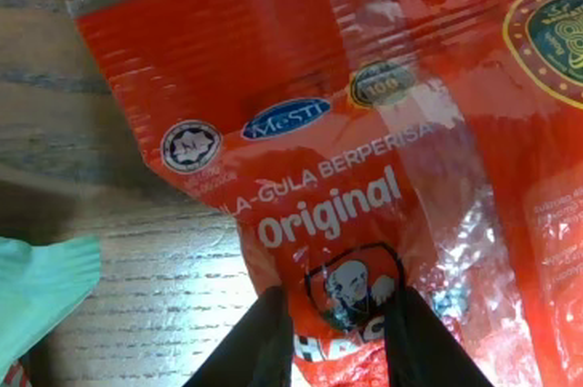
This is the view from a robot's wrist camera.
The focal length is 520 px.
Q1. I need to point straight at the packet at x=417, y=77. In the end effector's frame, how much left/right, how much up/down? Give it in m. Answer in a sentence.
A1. Move the gripper 0.015 m right and 0.042 m up.

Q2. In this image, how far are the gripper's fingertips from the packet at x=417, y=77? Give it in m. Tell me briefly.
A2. approx 0.046 m

